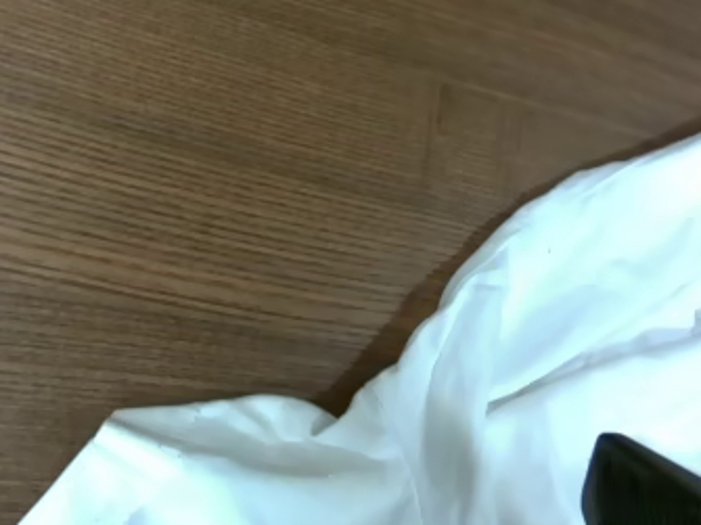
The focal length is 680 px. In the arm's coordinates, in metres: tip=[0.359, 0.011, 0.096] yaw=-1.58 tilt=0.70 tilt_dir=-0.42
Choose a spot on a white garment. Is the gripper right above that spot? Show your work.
White garment: pixel (687, 310)
Where the gripper would land: (136, 404)
Error right in the picture: about 0.210 m
Error up in the picture: about 0.033 m
Picture right, in the arm's axes = (cos(yaw), sin(yaw)) = (cos(-1.58), sin(-1.58)) = (-0.009, -1.000)
Picture up, in the arm's axes = (-sin(yaw), cos(yaw)) = (1.000, -0.009)
Move = error right * picture right + error up * picture up = 0.210 * (-0.009, -1.000) + 0.033 * (1.000, -0.009) = (0.031, -0.210) m
Goal = tip + move = (0.359, 0.011) + (0.031, -0.210) = (0.390, -0.199) m
Length of the move = sqrt(0.031^2 + (-0.210)^2) = 0.212 m
Lined up (within 0.02 m)? 0.212 >= 0.02, so no
